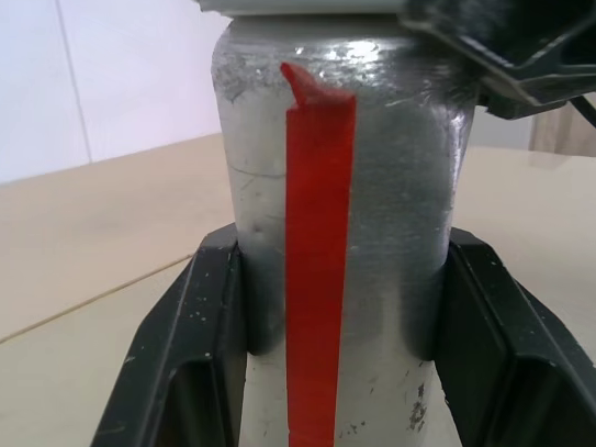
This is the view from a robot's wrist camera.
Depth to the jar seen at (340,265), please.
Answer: It's roughly 6.8 centimeters from the lens.
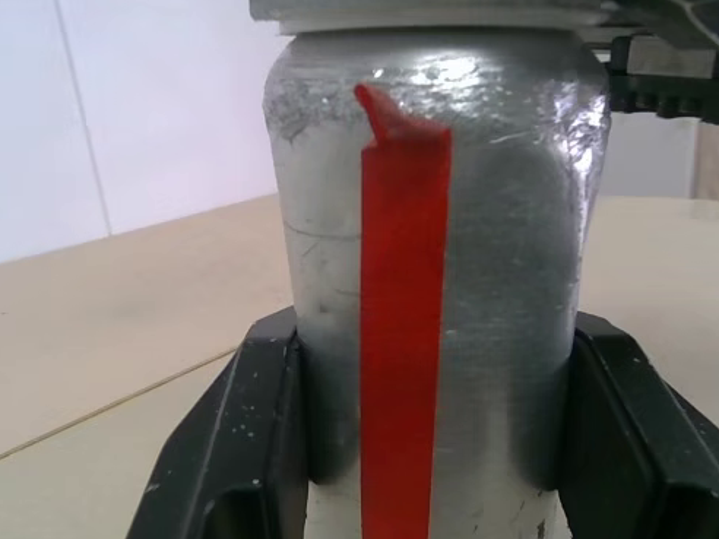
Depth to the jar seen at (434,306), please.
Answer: It's roughly 6.5 centimeters from the lens.
